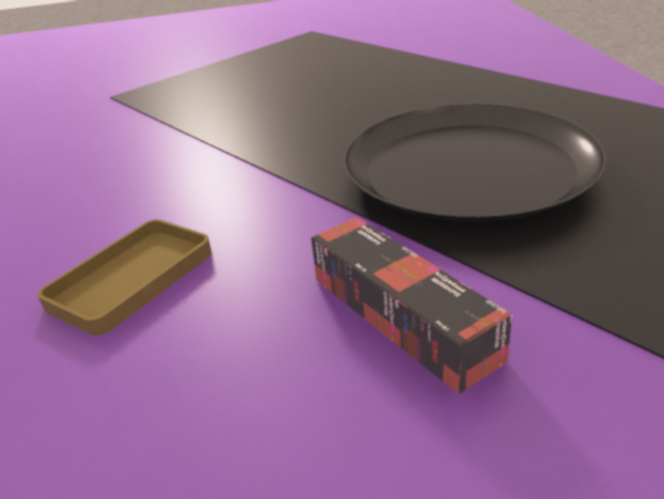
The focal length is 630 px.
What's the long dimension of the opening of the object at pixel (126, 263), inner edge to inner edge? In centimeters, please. 8.0
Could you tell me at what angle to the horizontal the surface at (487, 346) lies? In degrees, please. 90
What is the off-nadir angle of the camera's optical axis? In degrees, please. 56
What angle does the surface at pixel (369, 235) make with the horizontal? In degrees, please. 0
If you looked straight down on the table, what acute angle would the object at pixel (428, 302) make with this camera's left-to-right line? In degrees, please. 55
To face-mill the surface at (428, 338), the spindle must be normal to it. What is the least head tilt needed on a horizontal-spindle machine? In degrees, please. 0
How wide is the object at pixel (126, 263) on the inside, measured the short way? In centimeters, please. 4.5
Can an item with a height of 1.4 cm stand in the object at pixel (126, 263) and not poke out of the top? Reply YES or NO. NO
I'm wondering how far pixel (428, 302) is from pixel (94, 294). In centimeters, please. 18.0
